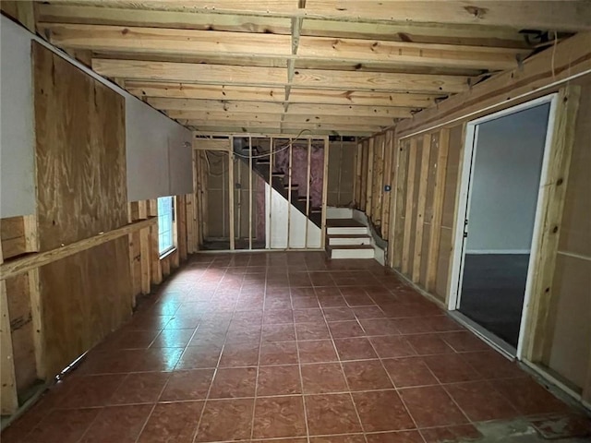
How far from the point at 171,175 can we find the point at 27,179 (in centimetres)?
250

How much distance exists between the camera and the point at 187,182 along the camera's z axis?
203 inches

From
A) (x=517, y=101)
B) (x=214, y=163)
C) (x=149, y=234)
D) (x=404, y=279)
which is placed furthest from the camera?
(x=214, y=163)

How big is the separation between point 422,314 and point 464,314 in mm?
434

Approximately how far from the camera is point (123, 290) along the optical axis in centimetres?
293

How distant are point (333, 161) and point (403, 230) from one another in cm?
327

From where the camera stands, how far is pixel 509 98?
2432mm

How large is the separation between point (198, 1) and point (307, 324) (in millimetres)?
2669

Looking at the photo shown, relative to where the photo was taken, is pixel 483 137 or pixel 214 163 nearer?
pixel 483 137

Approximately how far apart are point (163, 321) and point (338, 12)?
3.00 m

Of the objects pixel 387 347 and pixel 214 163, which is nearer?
pixel 387 347

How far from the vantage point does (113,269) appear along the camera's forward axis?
2.75 metres

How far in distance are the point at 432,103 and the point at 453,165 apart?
0.85 meters

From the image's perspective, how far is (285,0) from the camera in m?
1.58

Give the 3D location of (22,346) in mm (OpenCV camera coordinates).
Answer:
(-1684, 772, 1799)

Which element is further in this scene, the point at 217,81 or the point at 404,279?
the point at 404,279

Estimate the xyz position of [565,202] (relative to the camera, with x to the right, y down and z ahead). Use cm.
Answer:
(188, -13, 203)

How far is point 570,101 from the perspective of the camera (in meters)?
1.97

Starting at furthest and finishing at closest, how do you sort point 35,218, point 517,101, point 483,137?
point 483,137
point 517,101
point 35,218

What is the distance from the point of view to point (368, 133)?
5.71 meters

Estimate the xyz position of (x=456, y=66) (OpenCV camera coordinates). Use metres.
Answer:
(1.28, -1.22, 2.31)

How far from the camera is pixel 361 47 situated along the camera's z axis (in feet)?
7.06

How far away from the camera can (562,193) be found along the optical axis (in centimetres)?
203
